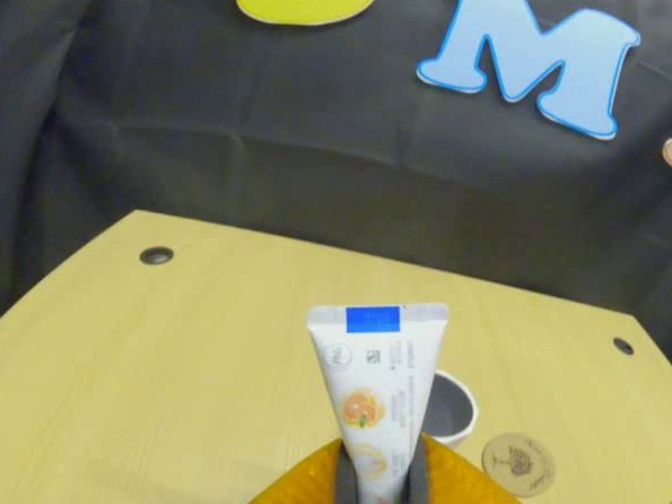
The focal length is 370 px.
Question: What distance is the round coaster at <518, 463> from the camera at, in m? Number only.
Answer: 0.310

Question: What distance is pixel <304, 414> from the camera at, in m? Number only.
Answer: 0.359

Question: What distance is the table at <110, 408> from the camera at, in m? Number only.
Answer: 0.306

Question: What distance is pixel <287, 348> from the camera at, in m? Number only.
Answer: 0.457

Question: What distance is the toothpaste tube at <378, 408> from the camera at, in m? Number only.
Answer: 0.094

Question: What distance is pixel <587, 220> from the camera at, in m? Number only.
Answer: 0.560

